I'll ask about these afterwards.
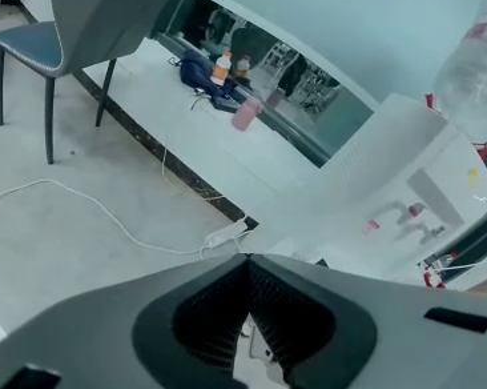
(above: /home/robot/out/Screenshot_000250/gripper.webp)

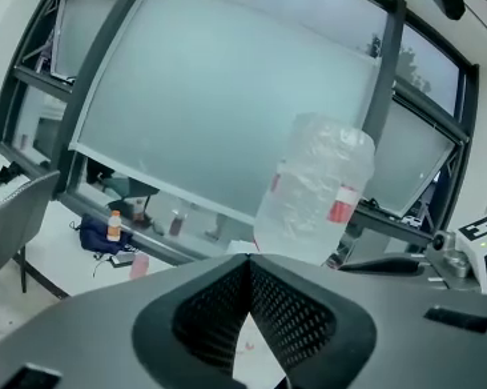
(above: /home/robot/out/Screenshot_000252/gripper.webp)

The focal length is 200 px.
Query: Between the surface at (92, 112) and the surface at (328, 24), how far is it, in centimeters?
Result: ~162.8 centimeters
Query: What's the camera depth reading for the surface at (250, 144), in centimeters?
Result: ~110.0 centimeters
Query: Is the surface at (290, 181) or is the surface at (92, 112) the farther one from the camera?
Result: the surface at (92, 112)
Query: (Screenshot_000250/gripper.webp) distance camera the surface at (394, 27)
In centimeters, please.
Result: ~57.4 centimeters
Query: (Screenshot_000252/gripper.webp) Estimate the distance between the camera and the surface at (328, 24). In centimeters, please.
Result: ~92.0 centimeters
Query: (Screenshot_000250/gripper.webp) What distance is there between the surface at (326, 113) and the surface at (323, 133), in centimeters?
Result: ~12.2 centimeters
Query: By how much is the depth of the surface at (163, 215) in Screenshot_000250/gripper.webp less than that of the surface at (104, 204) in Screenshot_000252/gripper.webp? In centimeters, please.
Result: 45.4 centimeters
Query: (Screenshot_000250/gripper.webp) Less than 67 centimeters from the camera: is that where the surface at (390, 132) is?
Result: yes
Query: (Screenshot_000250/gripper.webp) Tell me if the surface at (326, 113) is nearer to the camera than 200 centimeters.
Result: yes
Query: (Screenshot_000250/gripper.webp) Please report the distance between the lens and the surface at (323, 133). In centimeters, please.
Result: ~106.9 centimeters
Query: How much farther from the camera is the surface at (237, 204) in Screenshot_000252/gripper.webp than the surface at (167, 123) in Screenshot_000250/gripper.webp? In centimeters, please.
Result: 34.3 centimeters
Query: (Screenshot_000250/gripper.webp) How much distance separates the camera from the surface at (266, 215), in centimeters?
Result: ~89.4 centimeters
